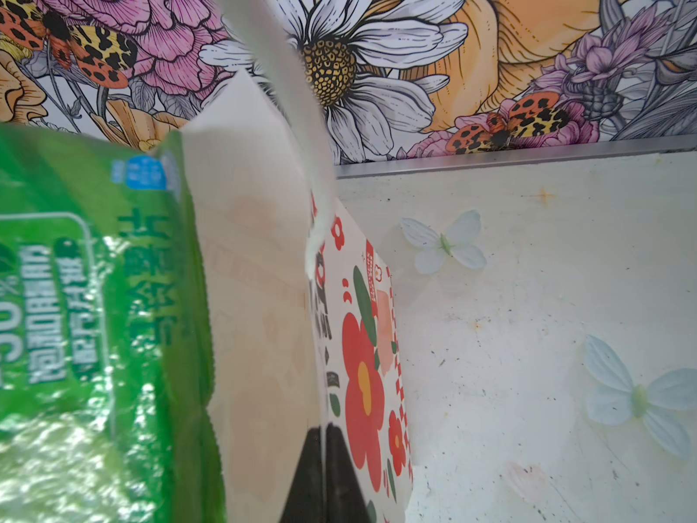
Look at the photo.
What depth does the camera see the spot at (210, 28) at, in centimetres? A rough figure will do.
about 32 centimetres

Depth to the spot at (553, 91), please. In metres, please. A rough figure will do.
about 0.40 metres

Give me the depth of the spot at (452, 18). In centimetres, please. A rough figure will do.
about 32 centimetres

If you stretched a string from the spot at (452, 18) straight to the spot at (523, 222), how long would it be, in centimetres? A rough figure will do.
about 24 centimetres

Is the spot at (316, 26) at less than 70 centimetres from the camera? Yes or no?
yes

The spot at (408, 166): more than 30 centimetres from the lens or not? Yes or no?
yes

